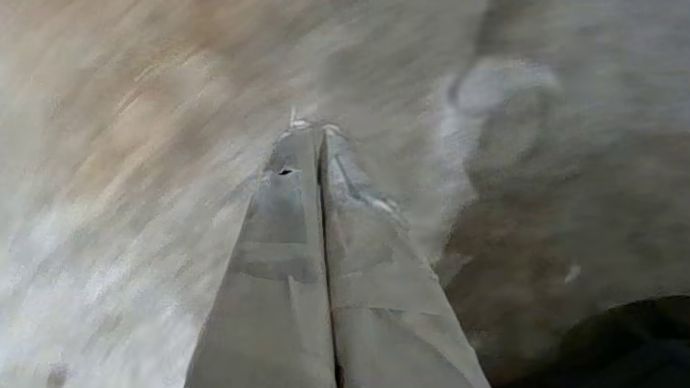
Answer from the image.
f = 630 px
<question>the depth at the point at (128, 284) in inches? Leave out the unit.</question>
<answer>21.2</answer>
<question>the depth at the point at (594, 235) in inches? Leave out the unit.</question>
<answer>22.4</answer>
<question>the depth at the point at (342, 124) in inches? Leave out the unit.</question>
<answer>20.8</answer>
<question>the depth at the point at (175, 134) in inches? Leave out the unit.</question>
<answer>20.4</answer>
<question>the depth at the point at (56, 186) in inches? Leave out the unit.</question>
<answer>20.3</answer>
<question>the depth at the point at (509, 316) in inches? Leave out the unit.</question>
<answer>22.8</answer>
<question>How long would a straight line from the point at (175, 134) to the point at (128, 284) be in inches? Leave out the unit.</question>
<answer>5.6</answer>
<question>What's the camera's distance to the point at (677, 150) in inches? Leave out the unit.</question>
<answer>22.1</answer>
